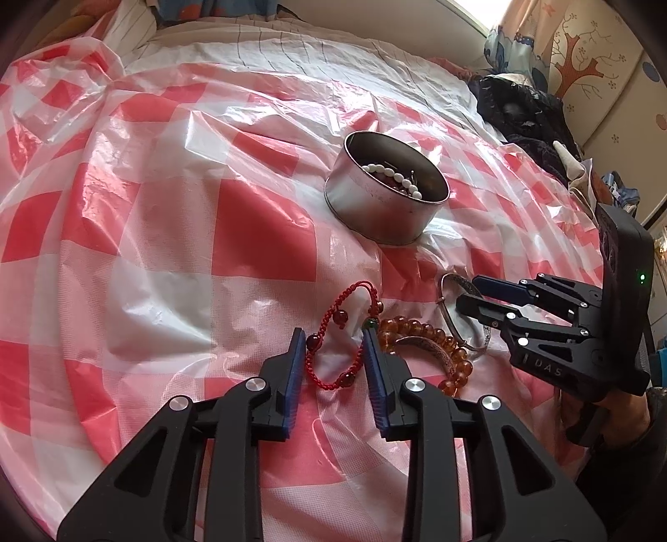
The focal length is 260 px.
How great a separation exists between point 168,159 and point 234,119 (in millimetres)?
100

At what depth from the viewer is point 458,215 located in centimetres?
24.2

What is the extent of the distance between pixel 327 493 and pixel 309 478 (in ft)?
0.03

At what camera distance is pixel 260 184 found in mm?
144

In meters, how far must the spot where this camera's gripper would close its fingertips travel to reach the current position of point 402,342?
0.05

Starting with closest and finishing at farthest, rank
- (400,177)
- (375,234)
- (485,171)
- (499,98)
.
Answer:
(375,234)
(400,177)
(485,171)
(499,98)

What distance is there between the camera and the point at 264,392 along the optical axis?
7.5 cm

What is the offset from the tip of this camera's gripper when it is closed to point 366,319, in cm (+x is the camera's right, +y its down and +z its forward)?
(2.0, -0.8, 0.8)

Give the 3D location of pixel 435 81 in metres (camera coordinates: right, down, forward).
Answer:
(0.357, -0.652, 0.648)

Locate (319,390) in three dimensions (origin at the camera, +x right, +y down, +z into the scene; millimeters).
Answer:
(-6, 59, 119)

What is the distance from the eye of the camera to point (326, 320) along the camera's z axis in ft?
0.42

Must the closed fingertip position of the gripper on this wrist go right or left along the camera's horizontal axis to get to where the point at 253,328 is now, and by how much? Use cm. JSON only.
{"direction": "left", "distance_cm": 3.8}

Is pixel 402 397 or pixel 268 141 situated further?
pixel 268 141

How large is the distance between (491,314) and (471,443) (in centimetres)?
11.9

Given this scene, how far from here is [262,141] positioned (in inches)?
7.29

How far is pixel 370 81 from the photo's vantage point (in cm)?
46.7

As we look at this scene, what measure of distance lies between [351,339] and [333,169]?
0.15m

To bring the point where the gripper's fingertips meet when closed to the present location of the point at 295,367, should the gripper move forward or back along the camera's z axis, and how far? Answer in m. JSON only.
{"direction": "back", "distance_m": 0.039}

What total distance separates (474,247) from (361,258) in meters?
0.13

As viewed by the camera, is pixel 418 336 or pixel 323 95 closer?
pixel 418 336

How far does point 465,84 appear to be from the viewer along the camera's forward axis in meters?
0.76

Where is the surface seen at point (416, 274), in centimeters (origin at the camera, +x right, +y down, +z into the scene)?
(6.1, 0.2, 17.9)

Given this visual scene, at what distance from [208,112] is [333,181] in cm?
14.2

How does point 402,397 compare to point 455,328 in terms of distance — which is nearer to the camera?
point 402,397

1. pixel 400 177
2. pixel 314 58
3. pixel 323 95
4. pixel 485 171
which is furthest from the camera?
pixel 314 58

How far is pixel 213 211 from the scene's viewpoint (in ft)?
0.42

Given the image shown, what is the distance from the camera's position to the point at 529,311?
0.703ft
